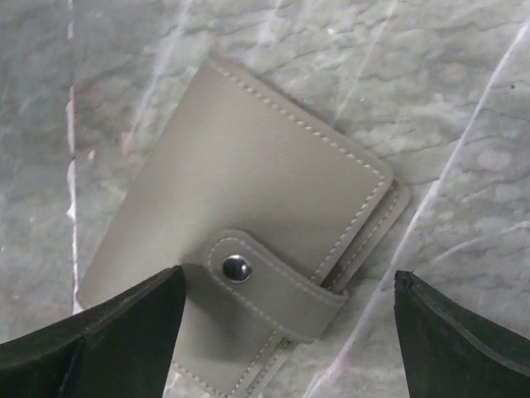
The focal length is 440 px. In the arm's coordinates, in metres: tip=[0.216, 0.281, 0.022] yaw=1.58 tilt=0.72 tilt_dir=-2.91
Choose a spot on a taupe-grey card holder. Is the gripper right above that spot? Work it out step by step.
Taupe-grey card holder: at (265, 203)
Where the gripper would land: (287, 279)
Offset right in the image ≈ -0.008 m
Offset up in the image ≈ 0.026 m
Image right, in the arm's axes = (cos(yaw), sin(yaw)) = (cos(1.58), sin(1.58)) = (-0.009, 1.000)
Image up, in the arm's axes = (-sin(yaw), cos(yaw)) = (-1.000, -0.009)
Move = offset right × image right + offset up × image up = -0.008 × (-0.009, 1.000) + 0.026 × (-1.000, -0.009) = (-0.026, -0.008) m
Goal = tip + move = (0.216, 0.281) + (-0.026, -0.008) = (0.190, 0.273) m
Length of the move = √((-0.026)² + (-0.008)²) = 0.027 m
Lined up (within 0.02 m)? 0.027 ≥ 0.02, so no
